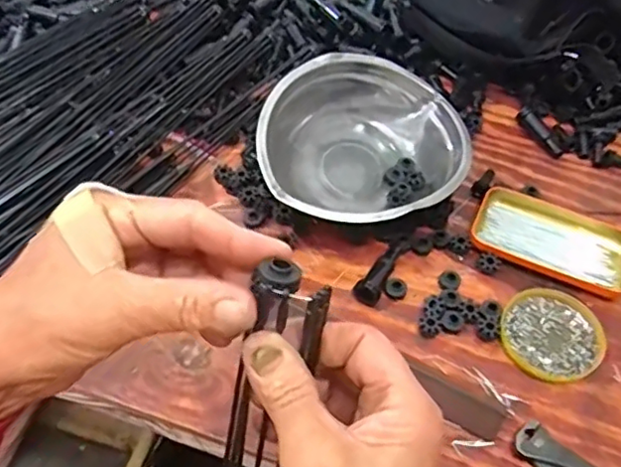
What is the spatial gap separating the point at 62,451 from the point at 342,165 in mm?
947

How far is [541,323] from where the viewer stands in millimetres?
525

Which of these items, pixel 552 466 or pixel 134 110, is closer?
pixel 552 466

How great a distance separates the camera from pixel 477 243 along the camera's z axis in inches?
22.52

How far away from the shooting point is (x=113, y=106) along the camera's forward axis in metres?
0.657

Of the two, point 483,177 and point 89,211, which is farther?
point 483,177

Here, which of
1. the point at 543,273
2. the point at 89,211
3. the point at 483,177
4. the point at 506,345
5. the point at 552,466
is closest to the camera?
the point at 89,211

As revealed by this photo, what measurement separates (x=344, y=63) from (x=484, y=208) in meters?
0.202

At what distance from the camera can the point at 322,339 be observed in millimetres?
268

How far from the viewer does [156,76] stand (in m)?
0.684

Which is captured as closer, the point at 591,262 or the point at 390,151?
the point at 591,262

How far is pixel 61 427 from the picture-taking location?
1.246 metres

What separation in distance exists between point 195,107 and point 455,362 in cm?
38.6

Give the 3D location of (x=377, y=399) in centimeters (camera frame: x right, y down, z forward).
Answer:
(2.8, 6.9, 25.2)

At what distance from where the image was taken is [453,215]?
1.986ft

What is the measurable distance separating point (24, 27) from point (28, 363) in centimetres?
62.7

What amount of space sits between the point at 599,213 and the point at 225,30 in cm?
48.4

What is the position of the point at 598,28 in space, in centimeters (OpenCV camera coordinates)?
(34.5, -24.5, 72.2)

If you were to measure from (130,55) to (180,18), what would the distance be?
8.3 centimetres

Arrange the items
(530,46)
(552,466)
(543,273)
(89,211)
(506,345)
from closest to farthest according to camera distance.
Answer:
1. (89,211)
2. (552,466)
3. (506,345)
4. (543,273)
5. (530,46)

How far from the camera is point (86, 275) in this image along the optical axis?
0.806 feet

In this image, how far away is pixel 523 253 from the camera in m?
0.569

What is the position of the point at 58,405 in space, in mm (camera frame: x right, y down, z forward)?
(-532, 363, 1272)
